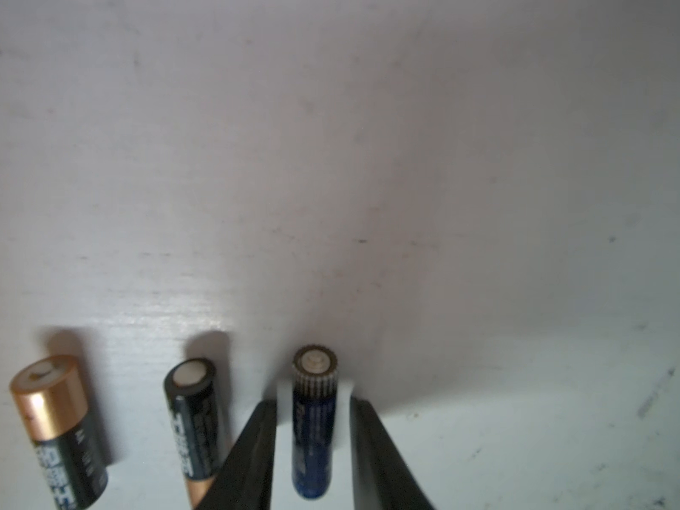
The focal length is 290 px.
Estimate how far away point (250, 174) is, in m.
0.07
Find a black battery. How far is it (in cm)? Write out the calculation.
Pixel: (195, 419)
Endpoints: (174, 434), (218, 430)
Span in the image = sqrt((218 - 174)**2 + (434 - 430)**2) = 44 px
Physical span ~ 1.2 cm
Distance = focal length * physical span / span in the image = 290 * 1.2 / 44 = 7.9 cm
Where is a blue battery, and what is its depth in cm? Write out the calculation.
Pixel: (311, 441)
Endpoints: (292, 422), (334, 422)
Span in the image = 334 - 292 = 42 px
Physical span ~ 1.2 cm
Distance = focal length * physical span / span in the image = 290 * 1.2 / 42 = 8.3 cm
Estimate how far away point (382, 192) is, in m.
0.07
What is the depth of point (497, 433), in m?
0.10
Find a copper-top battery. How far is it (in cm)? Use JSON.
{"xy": [56, 423], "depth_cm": 7.8}
